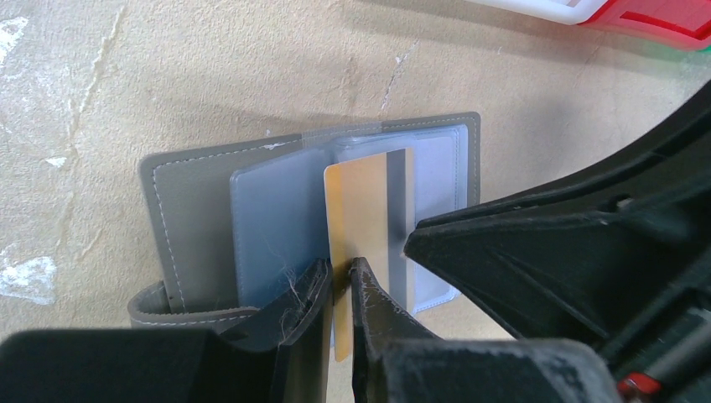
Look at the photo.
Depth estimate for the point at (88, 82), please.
11.4cm.
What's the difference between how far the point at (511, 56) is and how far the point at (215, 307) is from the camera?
It's 5.4cm deeper.
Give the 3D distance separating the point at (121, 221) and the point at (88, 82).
I get 4.7cm.
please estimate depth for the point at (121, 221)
The depth is 12.8cm.
